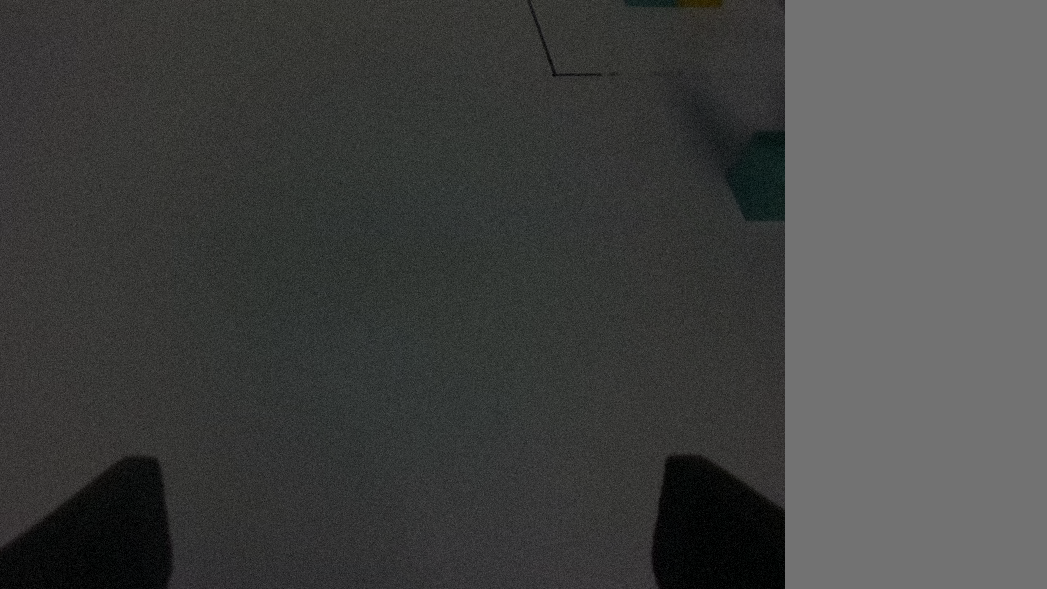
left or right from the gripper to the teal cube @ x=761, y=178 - right
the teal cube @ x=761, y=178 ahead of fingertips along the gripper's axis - 12.0 inches
